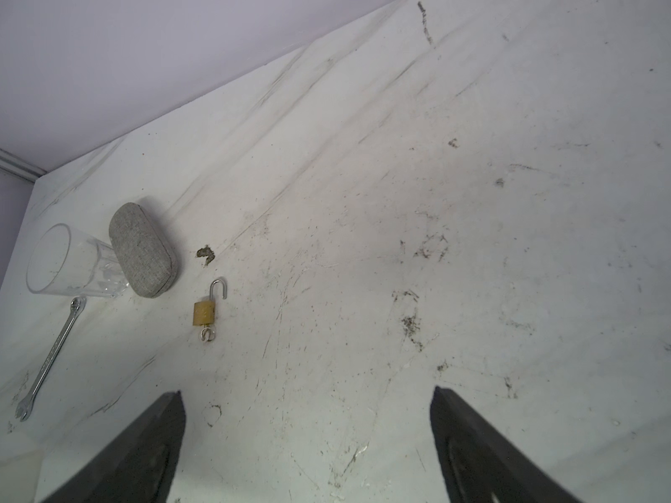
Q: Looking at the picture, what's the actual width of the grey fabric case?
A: 6.4 cm
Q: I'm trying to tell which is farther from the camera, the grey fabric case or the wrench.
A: the wrench
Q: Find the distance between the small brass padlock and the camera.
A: 32.1 cm
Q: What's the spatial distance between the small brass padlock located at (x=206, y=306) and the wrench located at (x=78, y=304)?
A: 25.5 cm
